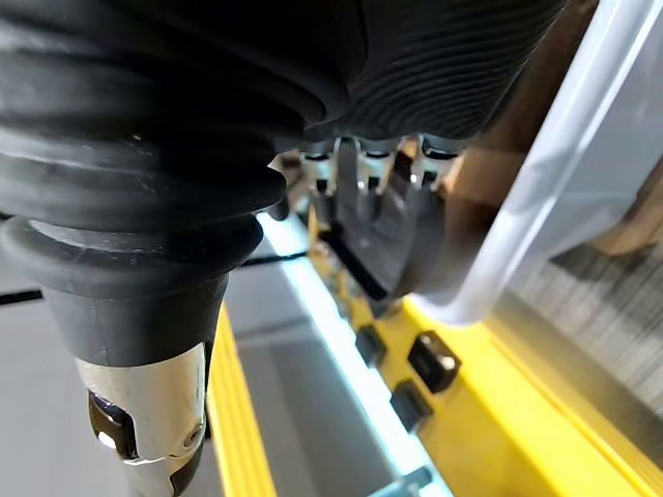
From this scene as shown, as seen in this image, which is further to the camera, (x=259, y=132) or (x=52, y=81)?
(x=259, y=132)

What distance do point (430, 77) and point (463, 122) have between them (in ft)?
0.084

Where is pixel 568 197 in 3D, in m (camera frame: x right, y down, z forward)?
(0.198, -0.051, 0.253)

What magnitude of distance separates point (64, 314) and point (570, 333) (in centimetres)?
85.1

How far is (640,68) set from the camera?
211 millimetres

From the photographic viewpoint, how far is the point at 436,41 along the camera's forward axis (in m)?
0.069

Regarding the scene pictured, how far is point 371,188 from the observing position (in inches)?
7.10

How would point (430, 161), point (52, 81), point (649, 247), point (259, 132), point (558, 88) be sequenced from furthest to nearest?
point (649, 247), point (558, 88), point (430, 161), point (259, 132), point (52, 81)

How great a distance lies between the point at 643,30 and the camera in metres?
0.175

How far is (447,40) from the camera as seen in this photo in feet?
0.229

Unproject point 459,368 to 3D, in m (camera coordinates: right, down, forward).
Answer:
(0.298, 0.238, 0.687)

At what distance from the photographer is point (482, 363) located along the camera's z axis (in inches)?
24.85

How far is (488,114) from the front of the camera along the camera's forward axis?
0.099 m

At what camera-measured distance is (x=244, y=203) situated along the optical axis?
62mm

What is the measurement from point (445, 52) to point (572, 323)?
0.791 m

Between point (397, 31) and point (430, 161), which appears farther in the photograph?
point (430, 161)

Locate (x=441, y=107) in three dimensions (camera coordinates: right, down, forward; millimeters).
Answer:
(34, -44, 90)

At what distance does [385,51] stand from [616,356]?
80.3 centimetres

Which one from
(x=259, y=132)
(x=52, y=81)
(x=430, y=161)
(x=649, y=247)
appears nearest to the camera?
(x=52, y=81)

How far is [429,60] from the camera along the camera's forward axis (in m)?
0.074

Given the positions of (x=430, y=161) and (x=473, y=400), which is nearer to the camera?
(x=430, y=161)

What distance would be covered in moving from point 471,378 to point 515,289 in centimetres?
25.3

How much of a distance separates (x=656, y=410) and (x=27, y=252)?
0.872 m
